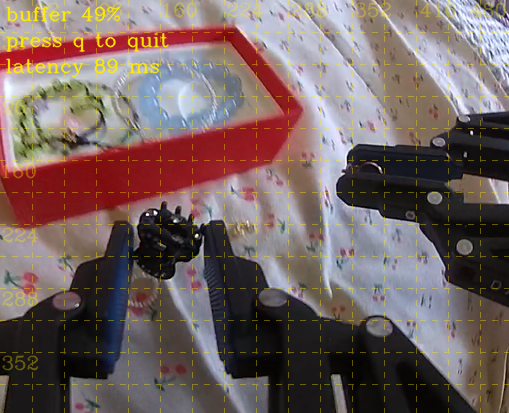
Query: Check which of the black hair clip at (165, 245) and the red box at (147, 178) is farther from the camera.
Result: The red box.
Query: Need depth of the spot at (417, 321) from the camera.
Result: Approx. 23.2 cm.
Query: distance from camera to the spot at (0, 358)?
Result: Approx. 5.8 cm.
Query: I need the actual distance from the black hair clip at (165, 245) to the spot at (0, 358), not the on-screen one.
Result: Approx. 6.6 cm.
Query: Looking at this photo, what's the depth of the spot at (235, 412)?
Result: Approx. 17.0 cm.
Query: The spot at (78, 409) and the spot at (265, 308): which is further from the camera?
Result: The spot at (78, 409).
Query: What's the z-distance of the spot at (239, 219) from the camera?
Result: Approx. 22.6 cm.
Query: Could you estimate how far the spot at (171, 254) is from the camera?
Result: Approx. 11.6 cm.
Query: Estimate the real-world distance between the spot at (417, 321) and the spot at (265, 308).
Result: Approx. 20.1 cm.
